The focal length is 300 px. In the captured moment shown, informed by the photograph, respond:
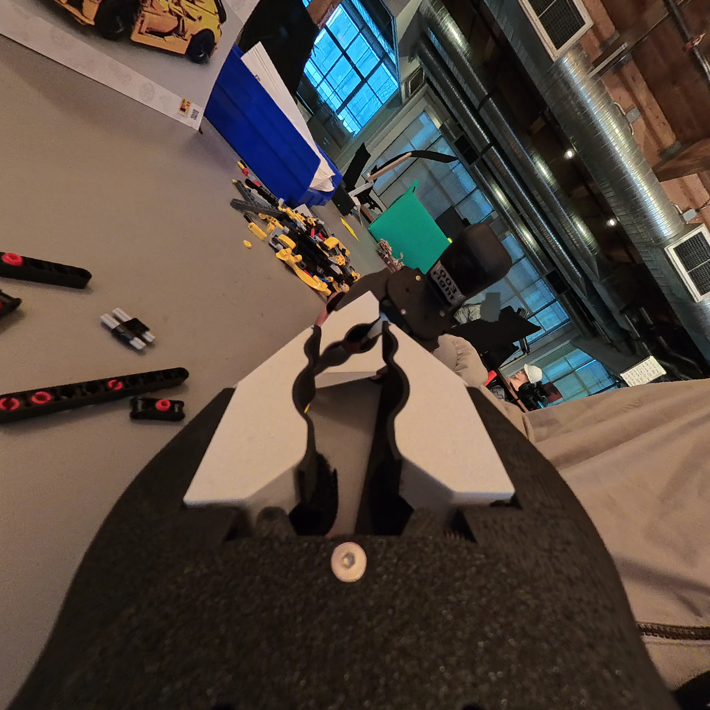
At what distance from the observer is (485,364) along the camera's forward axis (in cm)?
329.9

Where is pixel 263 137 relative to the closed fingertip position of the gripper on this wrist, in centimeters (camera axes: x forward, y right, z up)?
(34.2, -15.2, 34.7)

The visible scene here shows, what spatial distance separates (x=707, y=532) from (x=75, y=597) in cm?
35.3

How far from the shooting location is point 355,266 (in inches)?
28.33

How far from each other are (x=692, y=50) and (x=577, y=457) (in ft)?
10.978

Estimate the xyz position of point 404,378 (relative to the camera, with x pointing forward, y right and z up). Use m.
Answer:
(0.099, 0.016, -0.008)

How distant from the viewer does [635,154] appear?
277.4cm

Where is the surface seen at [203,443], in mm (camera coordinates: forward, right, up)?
(75, -38, -22)

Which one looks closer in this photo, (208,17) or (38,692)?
(38,692)

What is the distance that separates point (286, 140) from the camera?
0.488m

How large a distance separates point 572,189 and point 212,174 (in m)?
5.480

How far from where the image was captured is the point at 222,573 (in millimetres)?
48

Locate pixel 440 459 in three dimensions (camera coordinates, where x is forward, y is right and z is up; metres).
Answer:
(0.072, 0.021, -0.025)

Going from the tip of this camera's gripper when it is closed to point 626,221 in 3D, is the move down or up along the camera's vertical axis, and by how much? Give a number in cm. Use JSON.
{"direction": "up", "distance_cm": 141.0}

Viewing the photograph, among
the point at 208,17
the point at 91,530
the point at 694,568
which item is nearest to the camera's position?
the point at 91,530

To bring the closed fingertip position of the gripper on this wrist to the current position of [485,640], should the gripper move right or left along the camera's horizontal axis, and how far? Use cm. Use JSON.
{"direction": "right", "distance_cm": 1.8}

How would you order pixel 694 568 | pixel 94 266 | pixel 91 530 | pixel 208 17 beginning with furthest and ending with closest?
1. pixel 208 17
2. pixel 694 568
3. pixel 94 266
4. pixel 91 530

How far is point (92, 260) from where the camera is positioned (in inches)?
6.65

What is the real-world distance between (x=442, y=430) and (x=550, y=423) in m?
0.388

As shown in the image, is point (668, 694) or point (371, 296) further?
point (371, 296)

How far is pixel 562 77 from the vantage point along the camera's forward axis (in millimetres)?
2674

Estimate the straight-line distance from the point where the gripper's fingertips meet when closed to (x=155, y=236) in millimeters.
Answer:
181

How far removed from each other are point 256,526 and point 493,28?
18.362 ft

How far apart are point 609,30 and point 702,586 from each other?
4692 millimetres

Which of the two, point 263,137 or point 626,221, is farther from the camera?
point 626,221

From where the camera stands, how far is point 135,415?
0.134 m

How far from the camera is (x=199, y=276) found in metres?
0.235
